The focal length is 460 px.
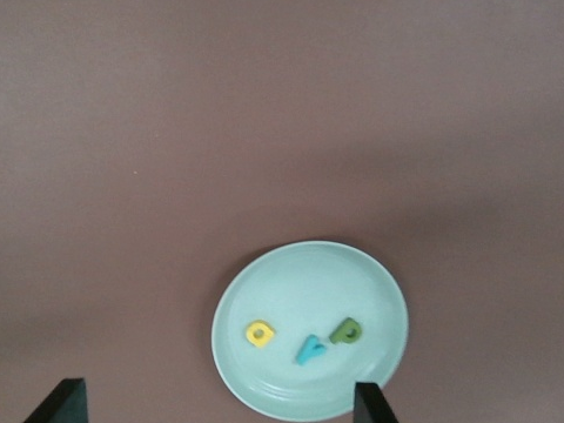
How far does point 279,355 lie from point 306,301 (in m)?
0.066

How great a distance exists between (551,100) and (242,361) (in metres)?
0.400

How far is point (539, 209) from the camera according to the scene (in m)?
0.480

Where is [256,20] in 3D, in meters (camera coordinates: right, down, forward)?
(-0.023, -0.169, 0.406)

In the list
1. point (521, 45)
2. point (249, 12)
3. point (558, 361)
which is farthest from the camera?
point (558, 361)

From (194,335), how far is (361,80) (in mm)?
300

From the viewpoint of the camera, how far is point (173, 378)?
1.540ft

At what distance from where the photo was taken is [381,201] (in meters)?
0.456

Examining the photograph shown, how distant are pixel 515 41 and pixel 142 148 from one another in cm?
36.1

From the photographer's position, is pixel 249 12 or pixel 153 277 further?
pixel 153 277

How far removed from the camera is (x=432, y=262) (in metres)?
0.477

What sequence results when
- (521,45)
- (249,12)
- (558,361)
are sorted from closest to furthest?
(249,12)
(521,45)
(558,361)

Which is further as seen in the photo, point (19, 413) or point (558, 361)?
point (558, 361)

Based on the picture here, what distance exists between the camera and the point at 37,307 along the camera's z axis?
0.434 meters

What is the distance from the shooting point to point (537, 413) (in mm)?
534

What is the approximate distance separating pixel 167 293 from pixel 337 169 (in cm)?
20.8

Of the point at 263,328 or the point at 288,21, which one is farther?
the point at 263,328

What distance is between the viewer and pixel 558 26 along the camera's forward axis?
17.40 inches

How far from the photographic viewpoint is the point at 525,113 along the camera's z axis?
0.456 metres

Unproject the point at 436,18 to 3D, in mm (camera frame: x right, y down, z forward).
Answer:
(140, -175, 426)

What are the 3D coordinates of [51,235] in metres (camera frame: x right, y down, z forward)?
(-0.221, 0.023, 0.421)

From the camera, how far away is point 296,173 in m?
0.439

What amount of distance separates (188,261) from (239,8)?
9.34 inches
